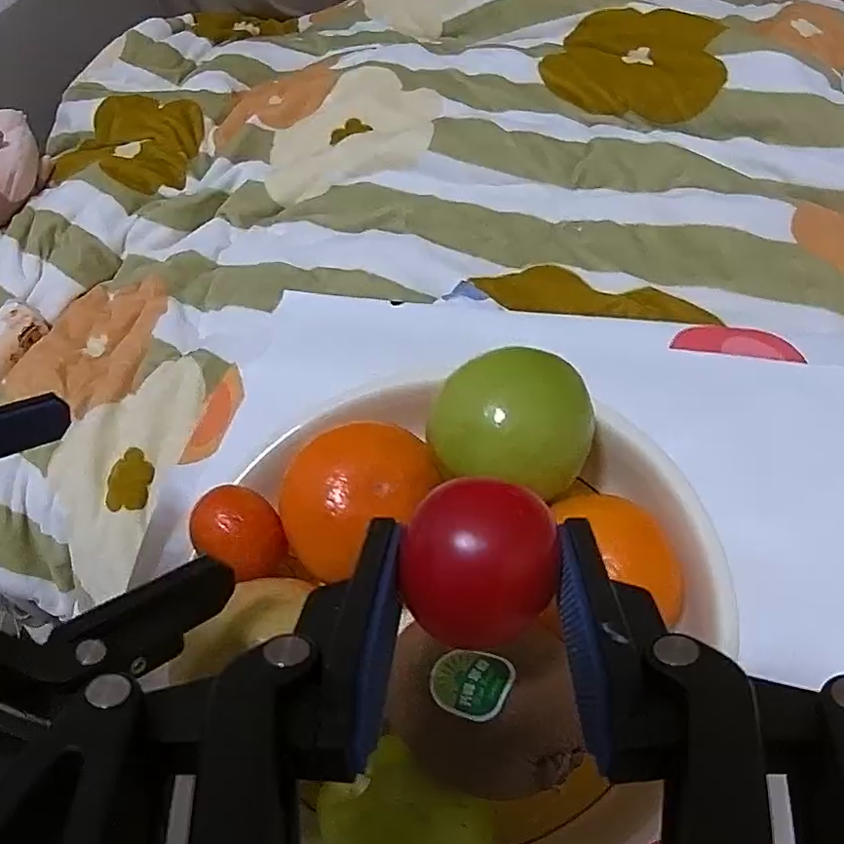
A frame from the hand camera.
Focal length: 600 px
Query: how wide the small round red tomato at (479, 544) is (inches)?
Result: Roughly 1.2 inches
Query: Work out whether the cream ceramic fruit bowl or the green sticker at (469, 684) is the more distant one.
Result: The cream ceramic fruit bowl
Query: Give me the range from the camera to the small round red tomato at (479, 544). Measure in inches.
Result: Roughly 4.0 inches
